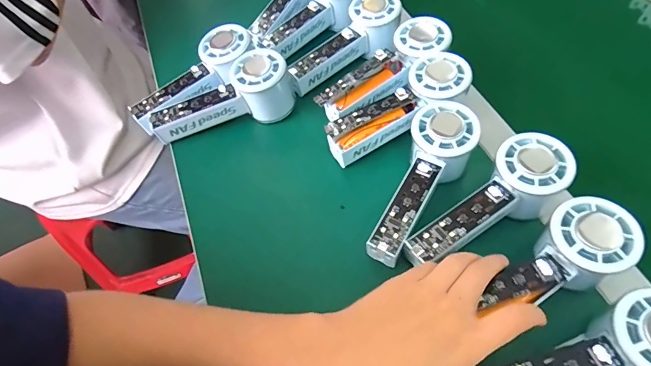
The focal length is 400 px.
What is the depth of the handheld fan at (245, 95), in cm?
43.2
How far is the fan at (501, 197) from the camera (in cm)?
33.7
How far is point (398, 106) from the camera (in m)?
0.374
